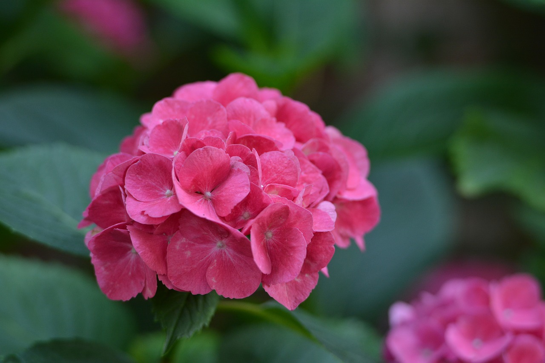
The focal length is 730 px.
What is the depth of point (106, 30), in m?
0.505
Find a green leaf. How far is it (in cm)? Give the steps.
Location: (392, 241)
Edge pixels: (340, 315), (441, 169)
Size in pixels = √((441 − 340)² + (315 − 169)²) = 178 px
Physical size ≈ 10.5 cm
Depth = focal length × physical size ÷ size in pixels = 730 × 10.5 ÷ 178 = 43.1 cm
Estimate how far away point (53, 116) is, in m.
0.384
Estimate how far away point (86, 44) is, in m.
0.488
